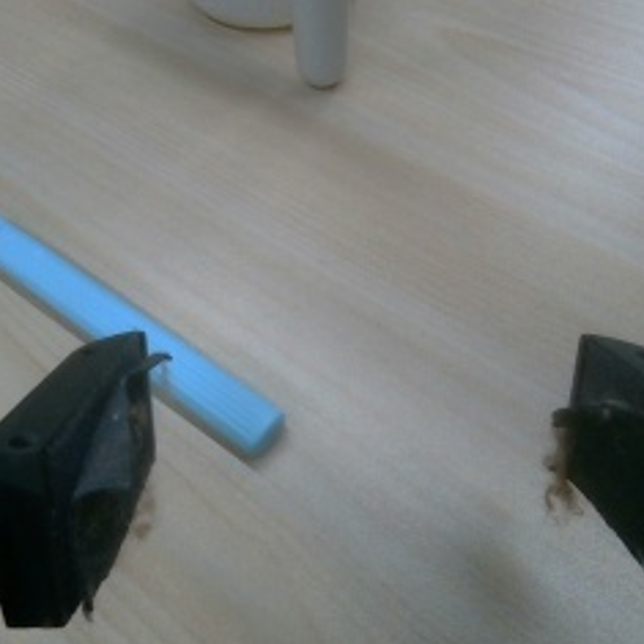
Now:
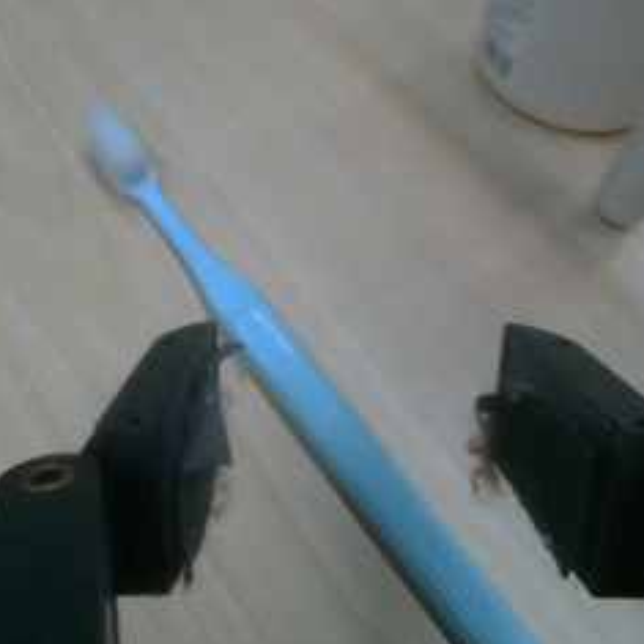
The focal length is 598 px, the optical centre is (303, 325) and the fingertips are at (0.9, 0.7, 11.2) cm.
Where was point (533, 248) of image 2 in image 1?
[254, 124]
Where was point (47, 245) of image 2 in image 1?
out of view
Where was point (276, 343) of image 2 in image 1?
[27, 252]
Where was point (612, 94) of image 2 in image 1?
out of view
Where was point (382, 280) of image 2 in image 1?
[125, 184]
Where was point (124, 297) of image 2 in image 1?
out of view
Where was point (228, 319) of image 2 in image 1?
out of view
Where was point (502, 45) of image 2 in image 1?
out of view
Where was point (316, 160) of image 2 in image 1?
[56, 109]
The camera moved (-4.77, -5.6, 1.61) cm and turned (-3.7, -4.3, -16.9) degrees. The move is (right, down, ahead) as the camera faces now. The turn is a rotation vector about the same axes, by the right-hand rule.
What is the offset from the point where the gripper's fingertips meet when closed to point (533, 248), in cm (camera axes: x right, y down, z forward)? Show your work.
Same point in image 1: (254, 124)
Lens distortion: small
With the camera's turn undone = (254, 124) rotated by (3.7, 4.3, 16.9) degrees = (365, 81)
Disparity in x = 365 - 533 = -168 px
Pixels from centre = 365 - 303 = 62 px
Depth = (focal length * move right - pixels from centre * move ahead) / disparity = (598 * (-4.77) - 62 * 1.61) / (-168) = (-2852.46 - 99.82) / (-168) = -2952.28 / (-168) = 17.6 cm
Right of the camera = (x - centre x) * depth / focal length = (533 - 303) * 17.6 / 598 = 6.8 cm
Down from the camera = (y - centre y) * depth / focal length = (248 - 325) * 17.6 / 598 = -2.3 cm
Offset = (right, down, depth) - fingertips = (6.8, -2.3, 17.6) - (0.9, 0.7, 11.2) = (5.9, -3.0, 6.4) cm
Would closing now pinch that exact spot? no
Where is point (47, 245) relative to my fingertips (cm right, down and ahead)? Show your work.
Same point in image 1: out of view, so can't triangulate
Depth: about 17.3 cm
Right of the camera = (x - centre x) * depth / focal length = (47 - 303) * 17.3 / 598 = -7.4 cm
Down from the camera = (y - centre y) * depth / focal length = (245 - 325) * 17.3 / 598 = -2.3 cm
Offset = (right, down, depth) - fingertips = (-7.4, -2.3, 17.3) - (0.9, 0.7, 11.2) = (-8.3, -3.0, 6.1) cm
Would closing now pinch that exact spot? no
